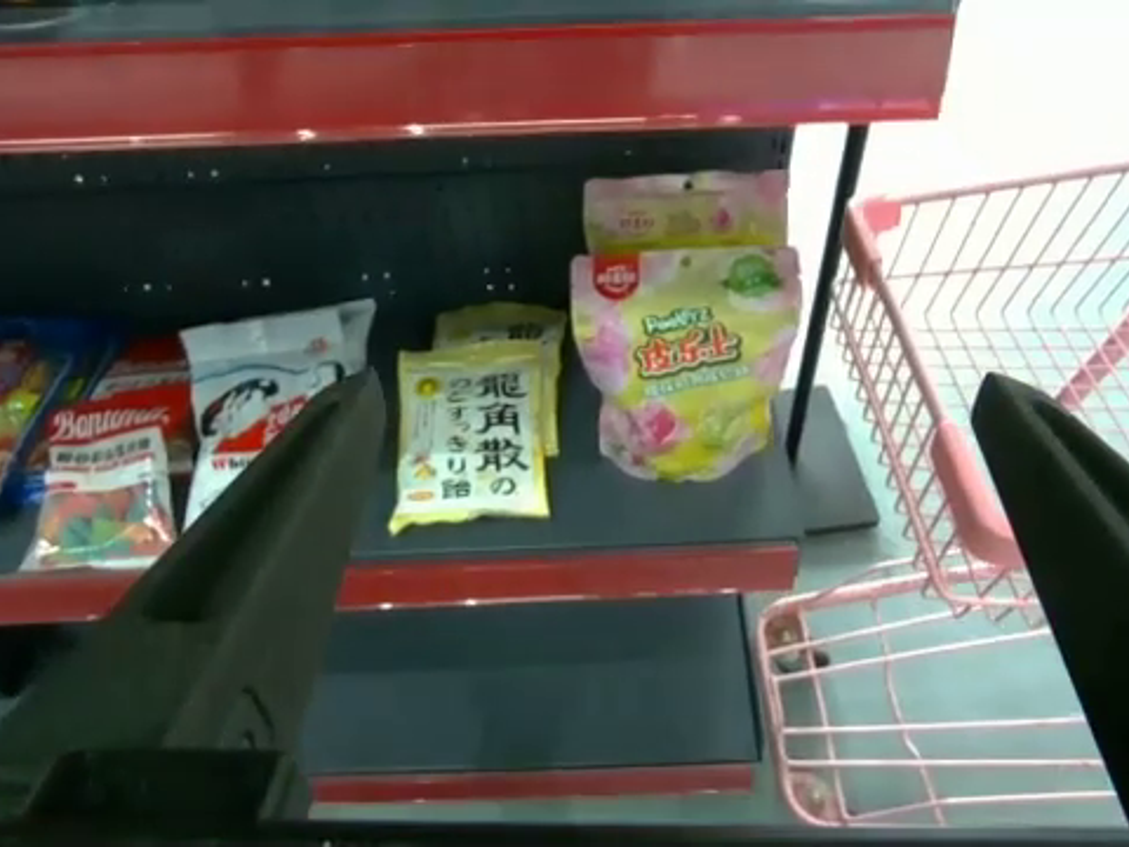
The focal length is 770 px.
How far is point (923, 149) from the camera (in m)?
2.074
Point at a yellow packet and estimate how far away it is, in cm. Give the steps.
Position in the image: (473, 436)
Edge pixels: (398, 438), (539, 434)
Size in pixels = √((539 − 398)² + (438 − 434)²) = 141 px
Actual size ≈ 12.2 cm
Distance = focal length × actual size / size in pixels = 770 × 12.2 / 141 = 66.6 cm
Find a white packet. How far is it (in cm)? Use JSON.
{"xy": [252, 403], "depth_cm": 67.6}
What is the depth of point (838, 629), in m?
1.132
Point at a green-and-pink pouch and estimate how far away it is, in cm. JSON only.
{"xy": [687, 330], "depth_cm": 57.9}
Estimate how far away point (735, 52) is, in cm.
30.2
